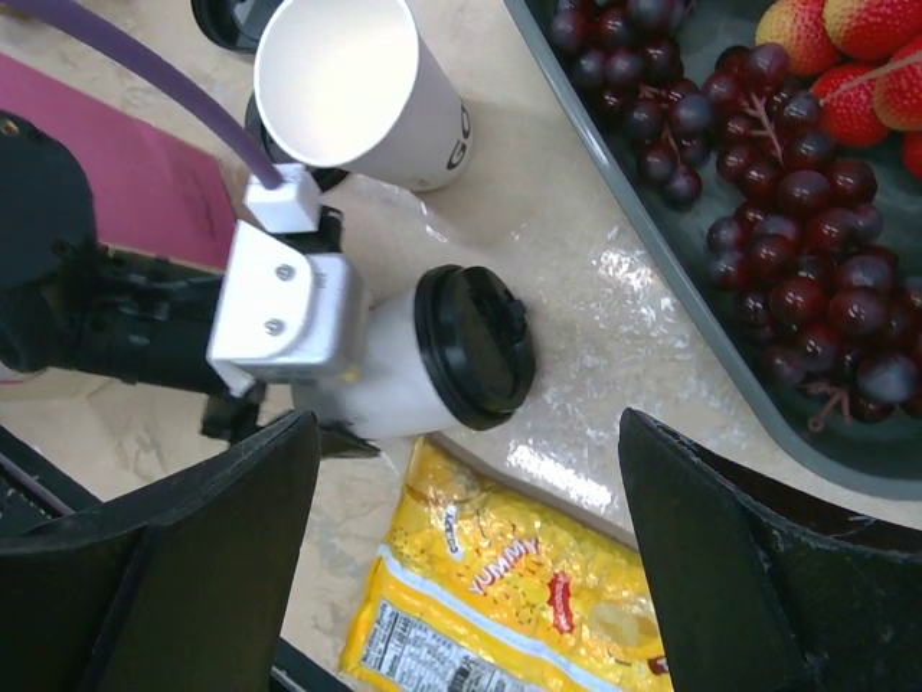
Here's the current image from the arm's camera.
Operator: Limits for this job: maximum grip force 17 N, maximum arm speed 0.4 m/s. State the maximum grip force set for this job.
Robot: The maximum grip force is 17 N.
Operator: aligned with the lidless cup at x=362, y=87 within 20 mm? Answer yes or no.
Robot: No
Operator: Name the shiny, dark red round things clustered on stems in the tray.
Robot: Grapes
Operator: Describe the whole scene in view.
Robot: A robotic gripper is holding a white cup with a black lid above a light, marbled surface. An open white cup stands nearby, and a yellow snack packet lies below. At the upper right, a dark tray holds bunches of dark red grapes and some red and yellow fruit.
